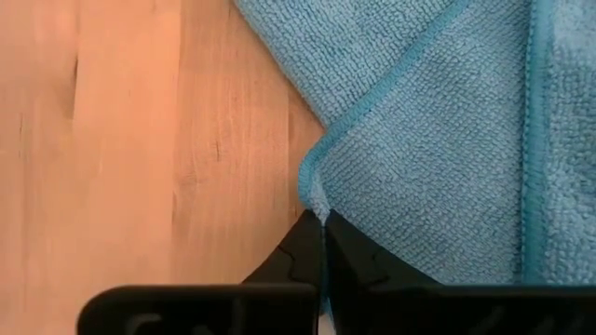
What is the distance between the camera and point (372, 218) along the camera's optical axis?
10.8cm

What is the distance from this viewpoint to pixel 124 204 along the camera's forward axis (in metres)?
0.117

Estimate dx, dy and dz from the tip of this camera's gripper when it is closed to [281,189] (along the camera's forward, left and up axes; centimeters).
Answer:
(0.5, 1.6, 1.1)

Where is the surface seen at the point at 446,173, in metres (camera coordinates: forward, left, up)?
(0.109, -0.055, -0.002)

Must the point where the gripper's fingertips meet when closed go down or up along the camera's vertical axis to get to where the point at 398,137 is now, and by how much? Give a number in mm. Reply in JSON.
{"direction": "up", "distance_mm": 30}

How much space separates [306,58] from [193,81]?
0.046 m

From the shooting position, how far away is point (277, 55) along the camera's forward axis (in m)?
0.113

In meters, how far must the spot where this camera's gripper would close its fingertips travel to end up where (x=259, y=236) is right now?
0.025

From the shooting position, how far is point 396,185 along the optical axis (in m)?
0.108

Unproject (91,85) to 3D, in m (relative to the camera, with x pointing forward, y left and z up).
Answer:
(0.125, 0.086, 0.035)

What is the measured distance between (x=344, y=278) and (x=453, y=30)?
0.100m

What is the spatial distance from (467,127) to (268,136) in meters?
0.074

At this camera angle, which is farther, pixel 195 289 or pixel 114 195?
pixel 114 195

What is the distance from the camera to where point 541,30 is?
0.108 meters

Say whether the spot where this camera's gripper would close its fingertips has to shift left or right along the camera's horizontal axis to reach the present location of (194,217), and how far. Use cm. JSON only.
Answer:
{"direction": "left", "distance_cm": 4.9}

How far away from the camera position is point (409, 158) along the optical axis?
0.109 metres

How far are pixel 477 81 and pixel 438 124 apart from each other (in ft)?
0.070

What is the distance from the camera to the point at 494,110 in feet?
0.361

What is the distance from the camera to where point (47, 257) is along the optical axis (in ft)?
0.385

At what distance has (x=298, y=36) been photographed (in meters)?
0.112

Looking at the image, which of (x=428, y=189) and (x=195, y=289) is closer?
(x=195, y=289)

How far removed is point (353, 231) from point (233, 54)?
0.083 meters

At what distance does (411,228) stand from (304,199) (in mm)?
39

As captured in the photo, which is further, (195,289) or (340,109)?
(340,109)

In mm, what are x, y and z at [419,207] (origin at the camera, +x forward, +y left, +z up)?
(107, -44, -14)
